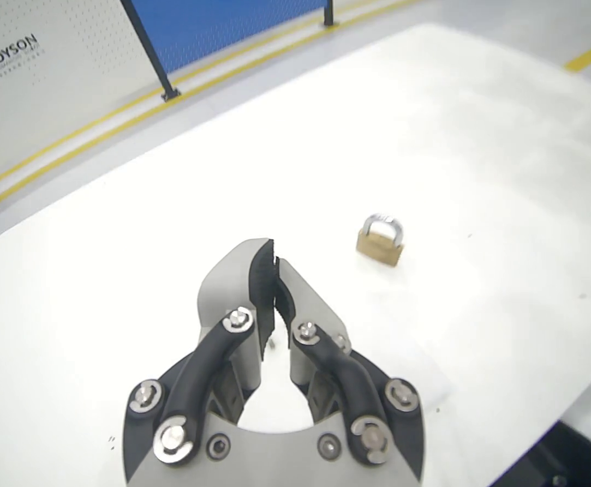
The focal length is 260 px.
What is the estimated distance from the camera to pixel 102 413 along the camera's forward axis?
0.718ft

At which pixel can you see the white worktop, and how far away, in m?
(443, 136), 0.380 m

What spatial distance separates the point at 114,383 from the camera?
234 millimetres

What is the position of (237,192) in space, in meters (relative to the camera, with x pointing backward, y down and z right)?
(-0.369, -0.072, -0.081)

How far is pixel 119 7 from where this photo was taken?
144.8 cm

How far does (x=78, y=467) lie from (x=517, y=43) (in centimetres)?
278.3

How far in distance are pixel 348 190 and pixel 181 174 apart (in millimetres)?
259

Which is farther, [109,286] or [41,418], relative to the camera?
[109,286]

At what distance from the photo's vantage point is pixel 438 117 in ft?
1.331

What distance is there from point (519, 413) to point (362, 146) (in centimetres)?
34.6

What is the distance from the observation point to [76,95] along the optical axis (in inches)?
62.82

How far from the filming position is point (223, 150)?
0.430 metres

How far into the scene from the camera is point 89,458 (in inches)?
7.77

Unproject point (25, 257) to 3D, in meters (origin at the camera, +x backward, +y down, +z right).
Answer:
(-0.355, 0.018, -0.409)

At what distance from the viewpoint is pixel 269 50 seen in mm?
2045

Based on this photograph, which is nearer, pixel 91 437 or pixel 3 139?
pixel 91 437

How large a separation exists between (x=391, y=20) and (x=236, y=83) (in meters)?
1.372
